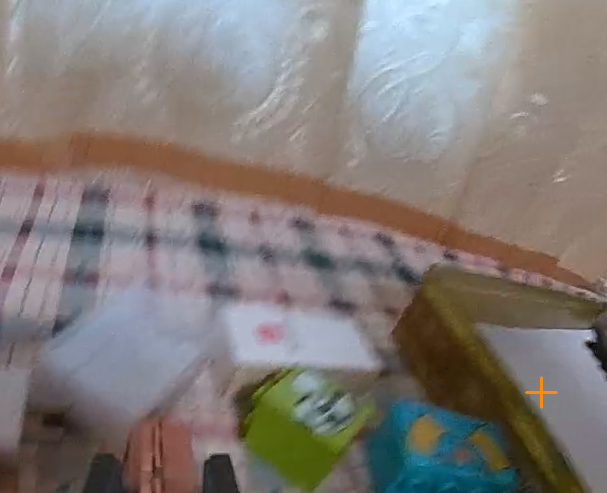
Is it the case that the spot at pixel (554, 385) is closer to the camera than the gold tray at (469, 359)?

No

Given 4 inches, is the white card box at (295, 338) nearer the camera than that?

No

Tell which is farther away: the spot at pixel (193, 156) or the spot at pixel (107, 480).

The spot at pixel (193, 156)

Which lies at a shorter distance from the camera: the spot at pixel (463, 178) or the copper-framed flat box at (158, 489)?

The copper-framed flat box at (158, 489)

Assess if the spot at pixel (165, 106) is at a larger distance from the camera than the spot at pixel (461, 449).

Yes

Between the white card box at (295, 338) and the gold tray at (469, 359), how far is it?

4 inches

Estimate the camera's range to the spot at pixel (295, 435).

7 inches

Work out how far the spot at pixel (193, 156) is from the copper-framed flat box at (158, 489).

13 inches

